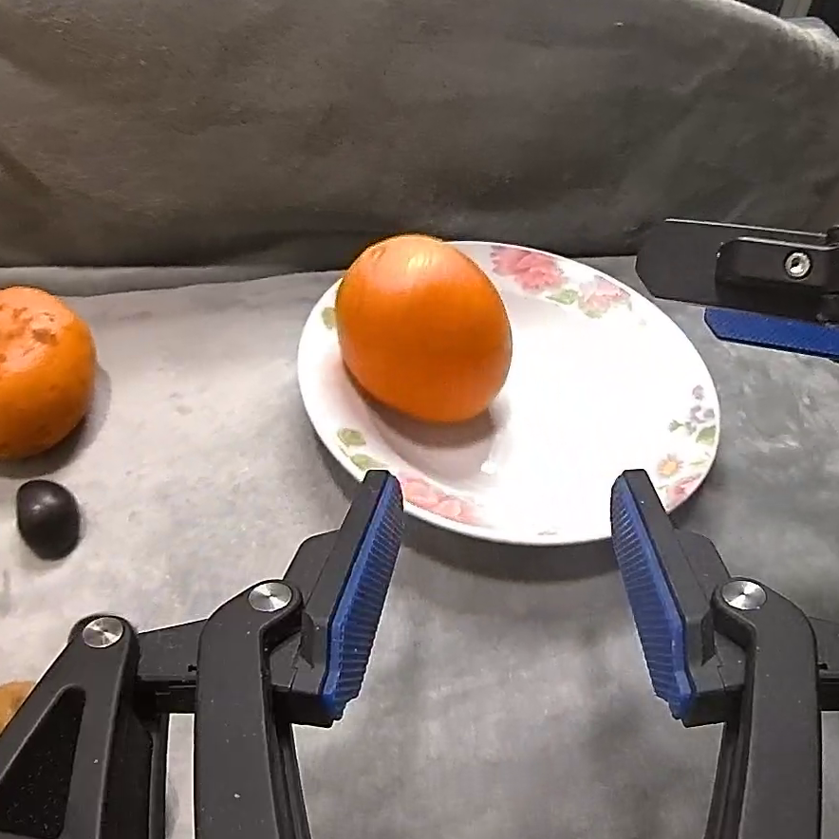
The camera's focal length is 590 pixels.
Query: narrower than 4 centimeters, the large orange?
Result: No.
Query: How far do you reckon the large orange at (424, 341) is from the white flowered plate at (614, 426) in centimeters?
Result: They're about 10.1 centimeters apart.
Query: closer one? the blanket-covered backrest / the dark round fruit
Result: That's the dark round fruit.
Query: How far is the dark round fruit at (46, 518) away from the big mandarin at (18, 374) in centimeters?
Result: The distance is about 5.2 centimeters.
Query: Of the large orange and the white flowered plate, which is a longer way from the camera?
Result: the white flowered plate
